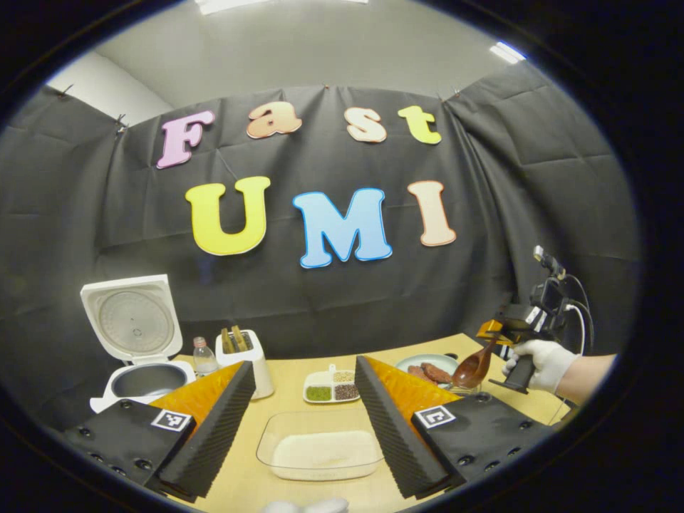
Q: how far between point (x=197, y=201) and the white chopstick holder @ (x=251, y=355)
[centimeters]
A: roughly 73.1 centimetres
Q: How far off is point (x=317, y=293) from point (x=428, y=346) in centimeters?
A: roughly 52.9 centimetres
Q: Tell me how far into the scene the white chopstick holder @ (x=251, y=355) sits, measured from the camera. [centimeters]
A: roughly 53.2 centimetres
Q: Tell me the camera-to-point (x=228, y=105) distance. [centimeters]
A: roughly 83.1 centimetres
